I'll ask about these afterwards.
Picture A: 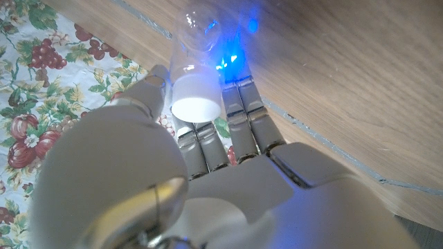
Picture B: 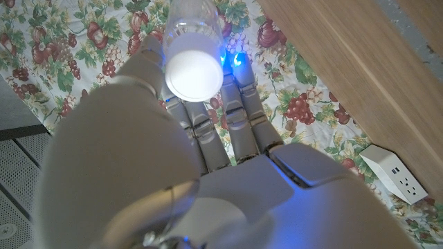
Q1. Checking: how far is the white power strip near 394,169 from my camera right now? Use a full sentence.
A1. From where the picture was taken, the white power strip near 394,169 is about 40.0 centimetres away.

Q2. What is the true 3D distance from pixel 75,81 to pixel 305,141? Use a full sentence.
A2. Measured point to point, pixel 75,81 and pixel 305,141 are 82.4 centimetres apart.

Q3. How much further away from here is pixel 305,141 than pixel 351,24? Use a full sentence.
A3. The front-to-back separation from pixel 351,24 back to pixel 305,141 is 23.3 centimetres.

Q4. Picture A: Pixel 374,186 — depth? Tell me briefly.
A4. Looking through the camera, pixel 374,186 is about 28.1 centimetres away.

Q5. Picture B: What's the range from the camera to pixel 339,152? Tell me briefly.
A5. Pixel 339,152 sits 47.3 centimetres from the camera.

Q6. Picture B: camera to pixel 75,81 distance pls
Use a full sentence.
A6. Seen from the camera, pixel 75,81 lies at a depth of 57.3 centimetres.

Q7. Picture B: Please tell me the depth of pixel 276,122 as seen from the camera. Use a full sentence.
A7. Seen from the camera, pixel 276,122 lies at a depth of 47.7 centimetres.

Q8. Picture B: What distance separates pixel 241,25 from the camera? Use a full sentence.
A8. From where the picture was taken, pixel 241,25 is about 45.4 centimetres away.

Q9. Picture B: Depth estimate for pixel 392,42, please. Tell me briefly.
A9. Pixel 392,42 sits 21.1 centimetres from the camera.

